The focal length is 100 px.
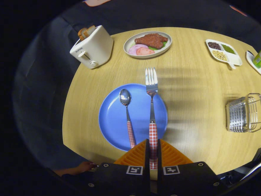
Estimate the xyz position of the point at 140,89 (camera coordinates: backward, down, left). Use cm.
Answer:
(-29.1, -2.8, -2.9)

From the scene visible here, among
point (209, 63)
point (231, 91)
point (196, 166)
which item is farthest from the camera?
point (209, 63)

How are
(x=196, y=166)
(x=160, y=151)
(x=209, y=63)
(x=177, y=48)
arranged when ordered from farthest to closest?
(x=177, y=48) → (x=209, y=63) → (x=160, y=151) → (x=196, y=166)

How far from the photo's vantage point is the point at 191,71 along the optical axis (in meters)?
0.260

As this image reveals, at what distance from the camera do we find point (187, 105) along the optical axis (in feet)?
0.764

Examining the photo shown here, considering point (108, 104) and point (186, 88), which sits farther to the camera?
point (108, 104)

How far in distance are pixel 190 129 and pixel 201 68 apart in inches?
9.02

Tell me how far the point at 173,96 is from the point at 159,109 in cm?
6.1

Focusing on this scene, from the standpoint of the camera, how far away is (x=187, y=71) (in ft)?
0.874

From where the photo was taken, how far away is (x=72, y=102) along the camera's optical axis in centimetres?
44.2

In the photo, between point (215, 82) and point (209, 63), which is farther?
point (209, 63)

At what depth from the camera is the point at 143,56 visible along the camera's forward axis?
326 millimetres

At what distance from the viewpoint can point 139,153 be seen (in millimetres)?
96

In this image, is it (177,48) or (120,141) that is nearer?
(120,141)

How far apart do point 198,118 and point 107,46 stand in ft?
1.613

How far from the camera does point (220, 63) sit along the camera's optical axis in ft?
0.719

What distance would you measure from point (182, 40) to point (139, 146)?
0.479m

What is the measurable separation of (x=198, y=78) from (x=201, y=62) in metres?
0.084

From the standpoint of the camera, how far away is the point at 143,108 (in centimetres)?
27.5

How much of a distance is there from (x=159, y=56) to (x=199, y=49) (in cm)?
18.3

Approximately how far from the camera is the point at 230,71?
19.3 centimetres

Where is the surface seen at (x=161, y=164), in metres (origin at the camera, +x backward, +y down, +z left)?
(-0.067, 0.072, -0.024)

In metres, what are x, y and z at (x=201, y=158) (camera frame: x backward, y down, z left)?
(-0.163, 0.197, -0.181)
